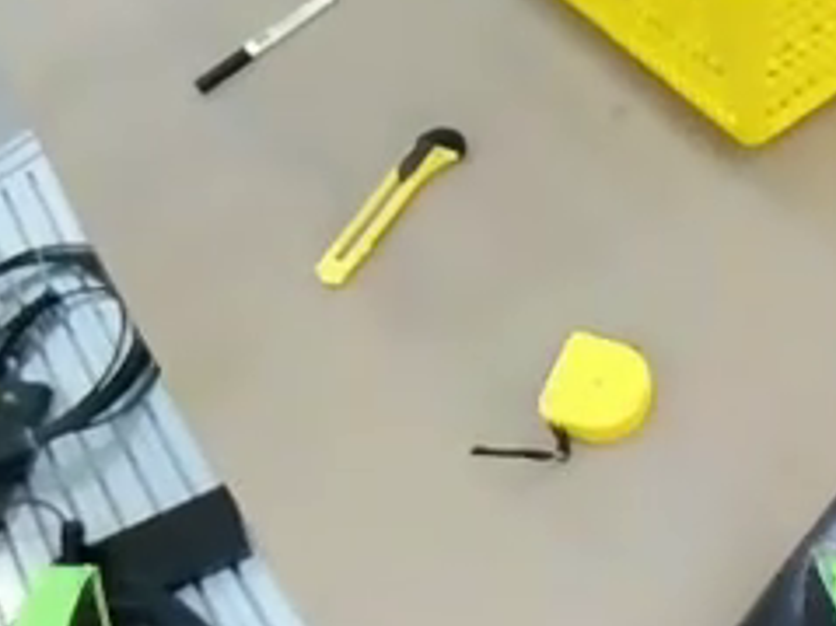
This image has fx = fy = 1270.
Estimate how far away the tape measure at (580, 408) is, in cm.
72.1
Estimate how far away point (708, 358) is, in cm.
72.7
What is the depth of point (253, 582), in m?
0.862
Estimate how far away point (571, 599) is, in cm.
65.1
